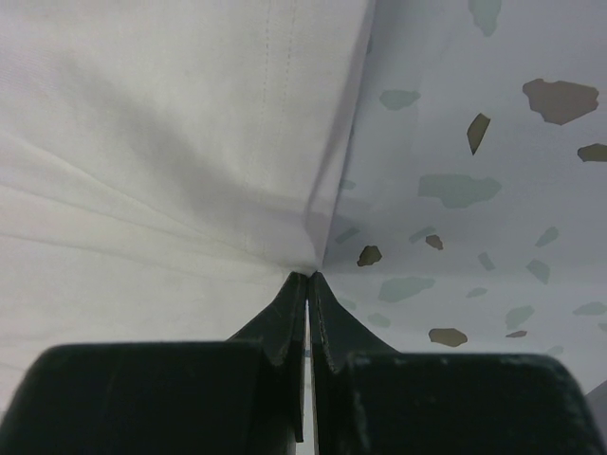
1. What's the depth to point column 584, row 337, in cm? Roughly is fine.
17 centimetres
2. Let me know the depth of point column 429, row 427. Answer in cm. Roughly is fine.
3 centimetres
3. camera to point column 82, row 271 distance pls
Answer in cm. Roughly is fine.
18 centimetres
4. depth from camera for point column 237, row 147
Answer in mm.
122 millimetres
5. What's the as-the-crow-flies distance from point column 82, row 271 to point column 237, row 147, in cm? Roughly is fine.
11 centimetres
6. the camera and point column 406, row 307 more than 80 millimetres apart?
yep
